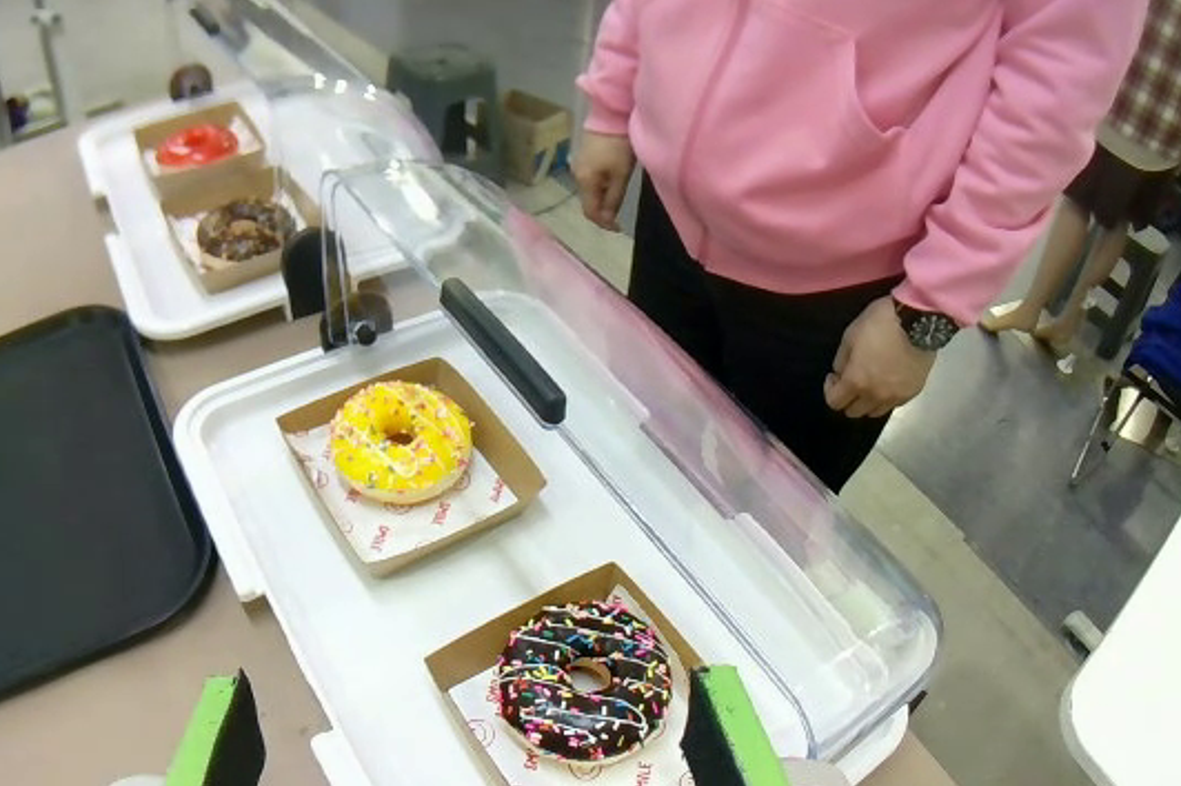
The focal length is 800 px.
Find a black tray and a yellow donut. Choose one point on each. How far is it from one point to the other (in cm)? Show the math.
Black tray: at (36, 538), depth: about 48.1 cm
Yellow donut: at (400, 438), depth: about 53.3 cm
Offset in the image plane: about 26.3 cm
Depth offset = 53.3 - 48.1 = 5.2 cm
Straight-line distance = sqrt(offset in the image plane^2 + depth offset^2) = sqrt(26.3^2 + 5.2^2) = 26.8 cm
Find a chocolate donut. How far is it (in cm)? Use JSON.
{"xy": [243, 229], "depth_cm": 69.0}
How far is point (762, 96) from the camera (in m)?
0.573
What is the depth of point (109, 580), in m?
0.466
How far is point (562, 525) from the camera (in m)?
0.517
